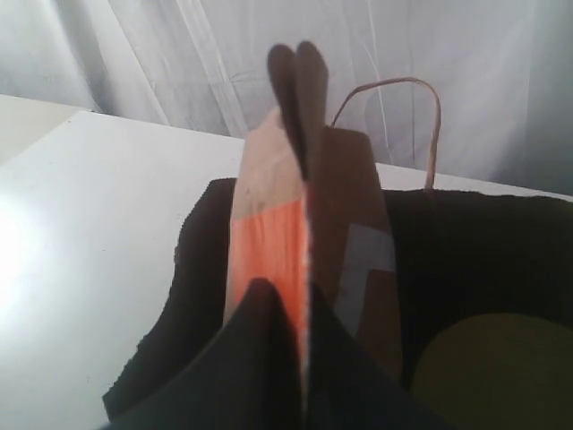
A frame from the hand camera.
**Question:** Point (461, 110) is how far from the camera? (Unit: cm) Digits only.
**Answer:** 64.9

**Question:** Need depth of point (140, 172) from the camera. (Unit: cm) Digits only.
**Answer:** 80.0

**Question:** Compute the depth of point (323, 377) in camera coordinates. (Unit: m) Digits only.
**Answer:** 0.074

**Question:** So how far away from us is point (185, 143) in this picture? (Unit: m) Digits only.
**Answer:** 0.840

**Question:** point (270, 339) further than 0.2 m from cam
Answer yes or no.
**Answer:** No

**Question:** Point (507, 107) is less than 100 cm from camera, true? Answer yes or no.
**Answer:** Yes

